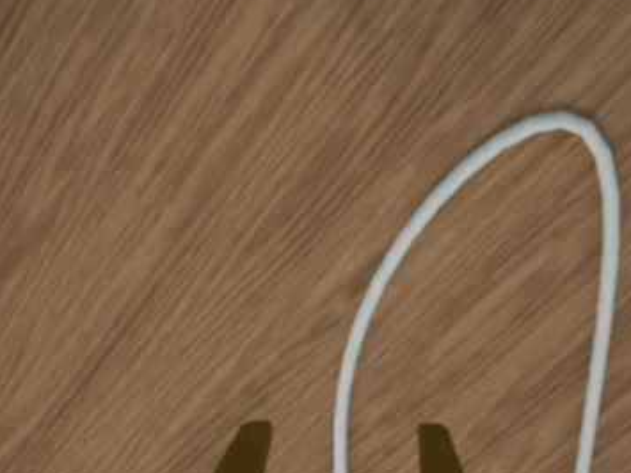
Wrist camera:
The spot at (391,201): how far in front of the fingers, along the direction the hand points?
~9.3 cm
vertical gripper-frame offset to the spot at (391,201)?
up by 0.7 cm
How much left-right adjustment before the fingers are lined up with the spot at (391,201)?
right by 0.8 cm
